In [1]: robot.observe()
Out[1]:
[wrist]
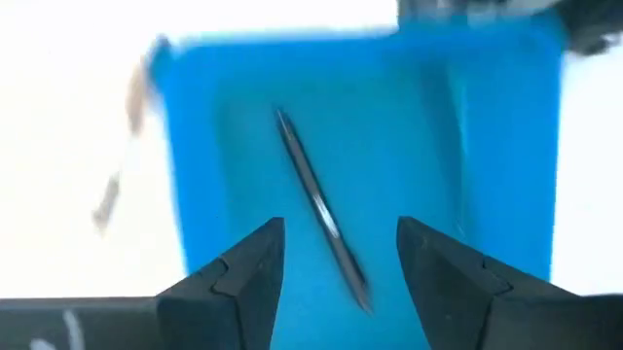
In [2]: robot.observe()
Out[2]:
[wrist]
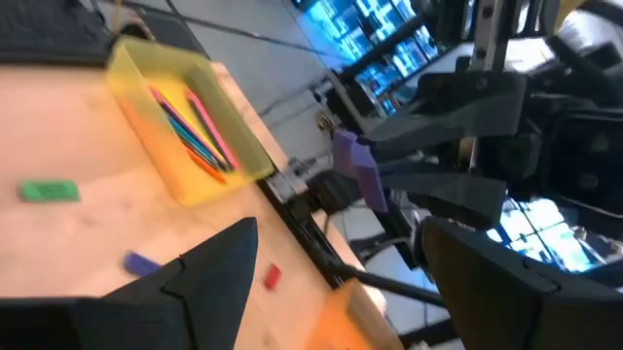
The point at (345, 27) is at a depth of 496.8 centimetres.
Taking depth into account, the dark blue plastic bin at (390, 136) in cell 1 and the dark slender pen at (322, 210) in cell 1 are 6.8 centimetres apart.
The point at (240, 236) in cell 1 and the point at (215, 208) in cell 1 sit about 2.5 centimetres from each other.
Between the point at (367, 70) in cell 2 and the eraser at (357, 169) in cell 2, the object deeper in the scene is the point at (367, 70) in cell 2.
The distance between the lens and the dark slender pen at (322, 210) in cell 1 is 20.9 centimetres.
